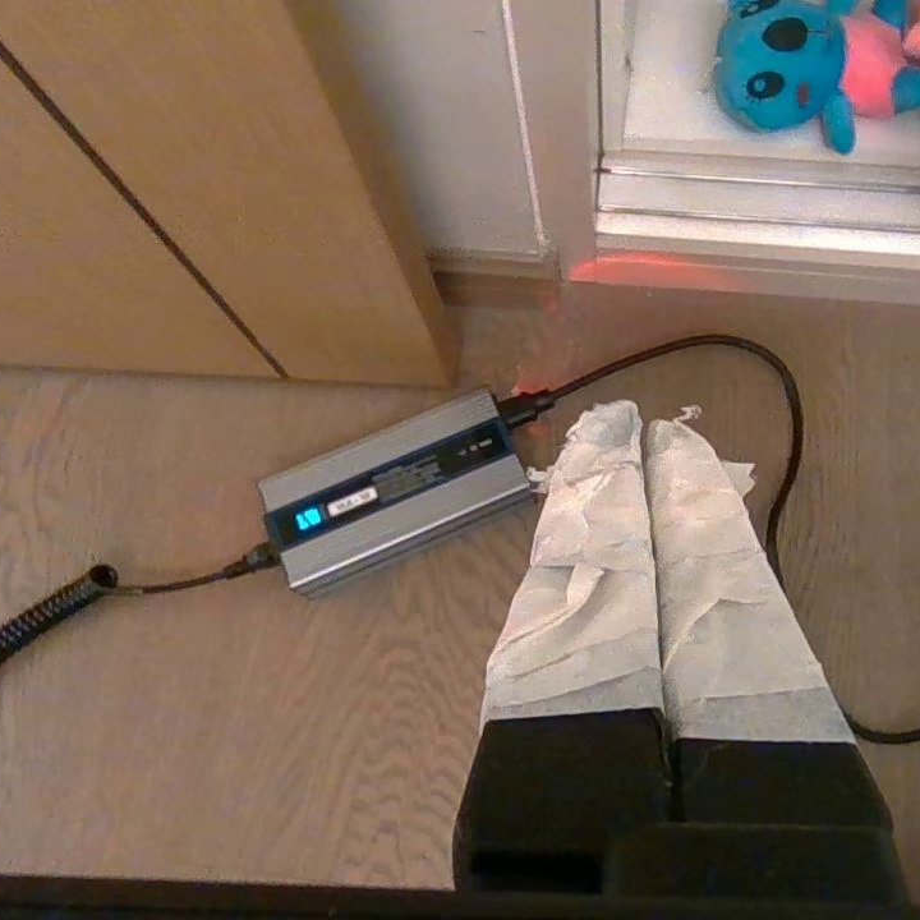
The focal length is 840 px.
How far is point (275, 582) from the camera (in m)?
0.752
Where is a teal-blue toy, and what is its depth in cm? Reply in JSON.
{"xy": [777, 59], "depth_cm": 71.2}
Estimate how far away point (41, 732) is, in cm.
72.6
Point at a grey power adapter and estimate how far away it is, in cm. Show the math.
Pixel: (395, 491)
Opposite edges: (272, 544), (512, 444)
Apparent span = √((512 − 272)² + (544 − 444)²) = 260 px
Physical span ≈ 22.0 cm
Distance from the camera = focal length × physical span / apparent span = 840 × 22.0 / 260 = 71.1 cm
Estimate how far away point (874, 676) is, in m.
0.698
